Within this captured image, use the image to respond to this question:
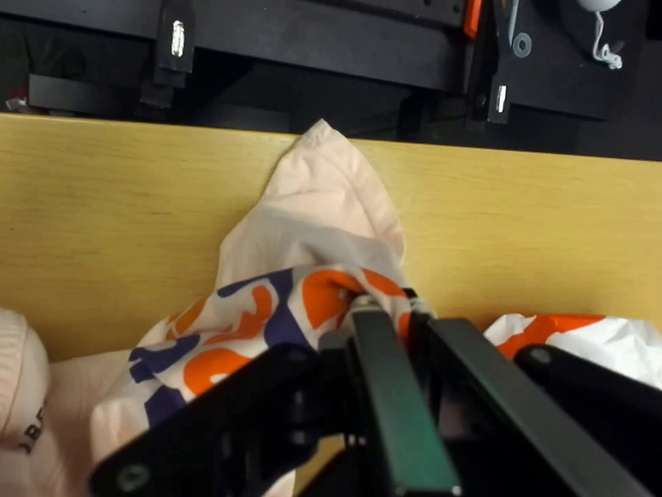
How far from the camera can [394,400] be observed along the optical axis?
9.7 cm

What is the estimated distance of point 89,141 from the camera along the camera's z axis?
287 mm

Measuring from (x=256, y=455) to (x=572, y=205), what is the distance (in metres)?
0.410

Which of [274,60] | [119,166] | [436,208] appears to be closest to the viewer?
[119,166]

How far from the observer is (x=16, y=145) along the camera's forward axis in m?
0.272

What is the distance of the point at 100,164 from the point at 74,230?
4.2 cm

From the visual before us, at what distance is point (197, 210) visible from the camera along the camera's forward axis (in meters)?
0.317

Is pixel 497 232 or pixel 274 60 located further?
pixel 497 232

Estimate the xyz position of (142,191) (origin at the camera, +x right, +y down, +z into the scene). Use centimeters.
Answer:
(-11.6, -3.5, 30.2)

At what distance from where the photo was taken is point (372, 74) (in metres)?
0.359

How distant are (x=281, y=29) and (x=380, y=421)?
302mm

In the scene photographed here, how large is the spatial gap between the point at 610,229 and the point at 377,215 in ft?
0.799

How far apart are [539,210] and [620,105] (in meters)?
0.143

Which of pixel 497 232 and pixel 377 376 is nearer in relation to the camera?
pixel 377 376

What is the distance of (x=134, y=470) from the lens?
0.080m

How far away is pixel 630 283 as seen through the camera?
48.2 cm

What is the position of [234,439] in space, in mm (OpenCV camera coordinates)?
(-18, 35, 91)

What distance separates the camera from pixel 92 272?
29.8 centimetres

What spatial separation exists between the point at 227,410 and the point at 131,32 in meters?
0.277

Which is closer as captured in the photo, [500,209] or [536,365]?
[536,365]

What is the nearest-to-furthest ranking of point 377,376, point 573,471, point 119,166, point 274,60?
point 573,471, point 377,376, point 119,166, point 274,60

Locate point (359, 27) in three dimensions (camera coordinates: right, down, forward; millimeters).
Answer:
(19, -152, 351)

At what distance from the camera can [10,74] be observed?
111.5cm
